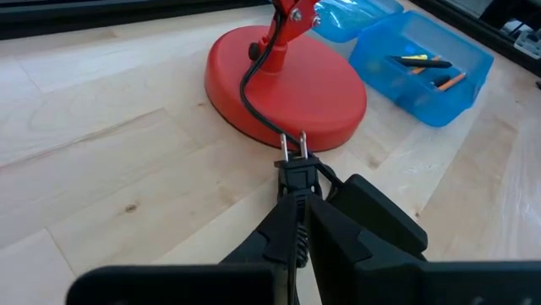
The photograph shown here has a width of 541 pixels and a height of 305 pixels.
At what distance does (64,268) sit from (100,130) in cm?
8.6

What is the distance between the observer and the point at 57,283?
12.2 cm

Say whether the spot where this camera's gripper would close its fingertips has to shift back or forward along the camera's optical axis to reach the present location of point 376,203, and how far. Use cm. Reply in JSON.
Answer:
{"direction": "forward", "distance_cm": 5.7}

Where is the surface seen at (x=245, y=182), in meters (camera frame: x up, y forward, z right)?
(-0.018, 0.183, -0.018)

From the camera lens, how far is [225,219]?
0.163 metres

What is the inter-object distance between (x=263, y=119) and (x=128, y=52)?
0.139 m

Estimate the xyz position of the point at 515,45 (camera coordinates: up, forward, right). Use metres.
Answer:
(0.214, 0.529, 0.473)

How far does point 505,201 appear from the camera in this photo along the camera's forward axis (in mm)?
249

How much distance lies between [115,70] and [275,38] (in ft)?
0.419

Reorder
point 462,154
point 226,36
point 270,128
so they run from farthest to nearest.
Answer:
point 462,154
point 226,36
point 270,128

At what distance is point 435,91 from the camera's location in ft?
0.873

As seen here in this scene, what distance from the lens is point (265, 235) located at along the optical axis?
0.232 feet

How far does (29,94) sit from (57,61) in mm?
39

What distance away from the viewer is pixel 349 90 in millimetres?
243

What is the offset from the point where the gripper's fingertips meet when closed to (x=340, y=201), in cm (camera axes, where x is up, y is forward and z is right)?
(-1.1, 6.8, 3.4)

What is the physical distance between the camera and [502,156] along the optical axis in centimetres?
29.8

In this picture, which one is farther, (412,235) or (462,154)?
(462,154)

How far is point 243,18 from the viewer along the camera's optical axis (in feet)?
1.078

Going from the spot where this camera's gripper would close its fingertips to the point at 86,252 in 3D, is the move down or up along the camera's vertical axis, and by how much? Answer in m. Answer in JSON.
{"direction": "down", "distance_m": 0.028}

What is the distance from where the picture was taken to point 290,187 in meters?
0.170

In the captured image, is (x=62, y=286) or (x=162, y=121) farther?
(x=162, y=121)

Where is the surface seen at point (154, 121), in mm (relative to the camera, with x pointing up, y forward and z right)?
(24, 193, -84)

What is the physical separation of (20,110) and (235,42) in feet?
0.521

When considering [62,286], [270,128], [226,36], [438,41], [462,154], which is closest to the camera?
[62,286]

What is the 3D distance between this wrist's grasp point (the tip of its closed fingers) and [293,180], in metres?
0.061

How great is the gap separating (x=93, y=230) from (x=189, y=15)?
0.247 meters
